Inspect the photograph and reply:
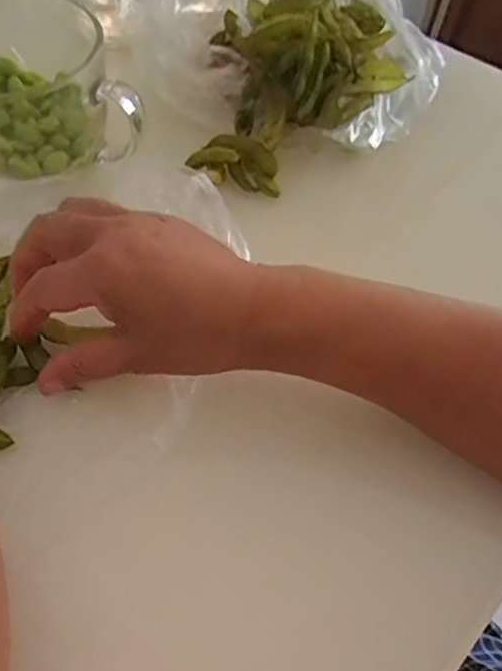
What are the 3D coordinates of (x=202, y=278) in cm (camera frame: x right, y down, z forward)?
(-2.1, -2.2, 26.2)

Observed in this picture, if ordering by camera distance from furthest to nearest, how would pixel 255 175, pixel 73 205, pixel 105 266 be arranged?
1. pixel 255 175
2. pixel 73 205
3. pixel 105 266

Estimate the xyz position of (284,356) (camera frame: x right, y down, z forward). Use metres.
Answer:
(0.014, 0.011, 0.269)

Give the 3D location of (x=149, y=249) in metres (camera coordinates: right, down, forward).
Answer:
(-0.044, -0.034, 0.266)

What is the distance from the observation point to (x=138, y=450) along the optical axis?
0.280 meters

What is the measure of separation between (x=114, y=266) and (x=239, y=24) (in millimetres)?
267

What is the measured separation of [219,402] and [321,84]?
0.764 ft

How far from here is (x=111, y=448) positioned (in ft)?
0.917

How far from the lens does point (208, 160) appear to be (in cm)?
40.6

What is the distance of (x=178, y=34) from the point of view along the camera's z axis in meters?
0.414

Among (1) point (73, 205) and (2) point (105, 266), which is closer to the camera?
(2) point (105, 266)

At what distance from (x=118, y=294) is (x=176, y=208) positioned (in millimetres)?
117

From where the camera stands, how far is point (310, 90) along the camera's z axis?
1.372 feet

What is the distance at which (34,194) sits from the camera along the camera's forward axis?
0.345 meters

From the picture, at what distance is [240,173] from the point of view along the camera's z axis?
1.339ft

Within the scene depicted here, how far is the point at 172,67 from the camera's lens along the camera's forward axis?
0.423 meters

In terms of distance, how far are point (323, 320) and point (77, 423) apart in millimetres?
127

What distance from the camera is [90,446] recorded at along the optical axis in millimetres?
280

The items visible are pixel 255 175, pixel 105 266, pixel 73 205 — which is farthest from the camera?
pixel 255 175

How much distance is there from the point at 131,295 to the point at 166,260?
0.069 feet

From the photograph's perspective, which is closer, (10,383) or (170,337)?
(170,337)

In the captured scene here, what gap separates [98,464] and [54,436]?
0.027 m

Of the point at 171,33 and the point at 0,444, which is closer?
the point at 0,444
